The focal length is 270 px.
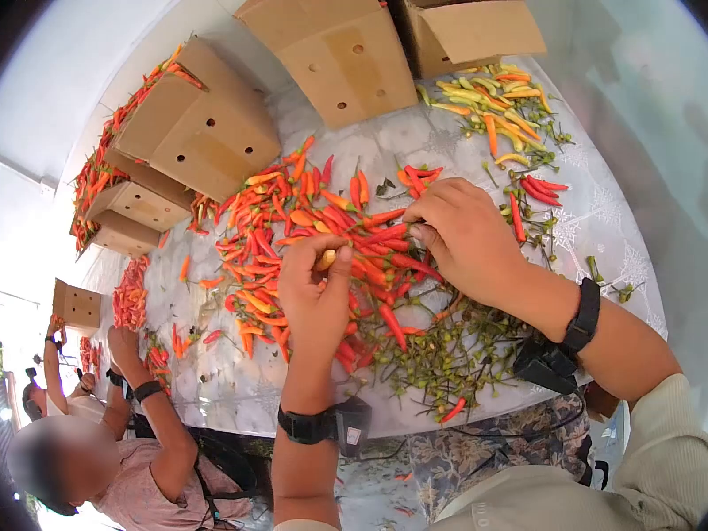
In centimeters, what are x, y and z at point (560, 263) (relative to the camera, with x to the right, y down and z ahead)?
(22.5, -0.4, 23.4)

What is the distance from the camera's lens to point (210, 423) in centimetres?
35.8

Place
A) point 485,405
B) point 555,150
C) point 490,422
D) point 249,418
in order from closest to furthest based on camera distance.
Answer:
point 485,405
point 555,150
point 249,418
point 490,422

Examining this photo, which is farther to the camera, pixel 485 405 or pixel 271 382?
pixel 271 382

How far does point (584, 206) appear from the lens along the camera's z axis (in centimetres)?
23.2

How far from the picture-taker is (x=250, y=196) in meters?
0.411

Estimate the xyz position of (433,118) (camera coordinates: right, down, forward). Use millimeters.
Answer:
(113, -216, 344)

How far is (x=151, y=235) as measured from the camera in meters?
0.576

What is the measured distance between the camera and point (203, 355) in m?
0.394

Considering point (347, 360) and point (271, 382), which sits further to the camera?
point (271, 382)

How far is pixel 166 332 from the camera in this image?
0.462 metres

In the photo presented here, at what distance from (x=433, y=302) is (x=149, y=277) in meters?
0.659

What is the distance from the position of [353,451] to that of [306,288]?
0.958m

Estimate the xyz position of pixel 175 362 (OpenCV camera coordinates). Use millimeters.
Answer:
(-354, 186, 425)

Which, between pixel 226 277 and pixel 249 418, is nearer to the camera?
pixel 249 418

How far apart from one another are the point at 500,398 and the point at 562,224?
0.207m

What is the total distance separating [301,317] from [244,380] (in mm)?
198

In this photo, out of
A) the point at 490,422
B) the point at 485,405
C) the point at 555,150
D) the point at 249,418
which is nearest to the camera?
the point at 485,405

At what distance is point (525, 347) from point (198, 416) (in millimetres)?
507

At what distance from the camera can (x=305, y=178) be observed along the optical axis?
0.393 meters

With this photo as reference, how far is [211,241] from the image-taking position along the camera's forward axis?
463 mm

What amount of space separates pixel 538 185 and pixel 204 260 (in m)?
0.539

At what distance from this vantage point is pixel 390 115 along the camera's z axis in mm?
375
